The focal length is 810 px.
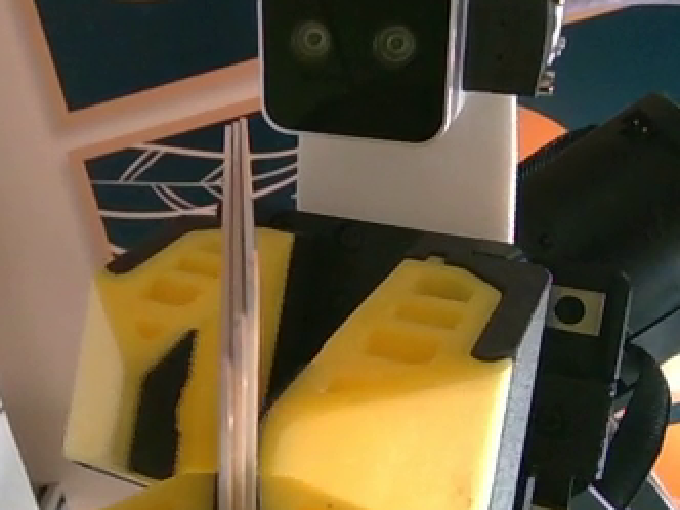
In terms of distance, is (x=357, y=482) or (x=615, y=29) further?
(x=615, y=29)

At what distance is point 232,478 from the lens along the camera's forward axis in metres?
0.071

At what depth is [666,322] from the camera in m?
0.242

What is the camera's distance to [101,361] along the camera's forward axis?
12.0 cm

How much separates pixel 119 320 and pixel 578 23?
2.107 feet

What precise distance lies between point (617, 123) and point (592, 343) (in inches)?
3.74

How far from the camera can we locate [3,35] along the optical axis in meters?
0.633

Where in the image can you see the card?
(234, 343)

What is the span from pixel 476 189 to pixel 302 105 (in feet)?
0.136

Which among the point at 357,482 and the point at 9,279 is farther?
the point at 9,279

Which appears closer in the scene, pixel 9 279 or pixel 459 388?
pixel 459 388

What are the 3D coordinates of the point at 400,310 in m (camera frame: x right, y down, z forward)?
(0.009, 0.009, 0.135)

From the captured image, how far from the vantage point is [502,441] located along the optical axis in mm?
122

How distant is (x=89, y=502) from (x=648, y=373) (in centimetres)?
60.5

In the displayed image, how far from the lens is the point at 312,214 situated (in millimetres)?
186

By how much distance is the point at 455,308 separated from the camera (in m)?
0.136

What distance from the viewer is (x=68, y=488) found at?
0.723 metres

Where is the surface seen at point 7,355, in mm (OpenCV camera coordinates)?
(-293, 89, 685)
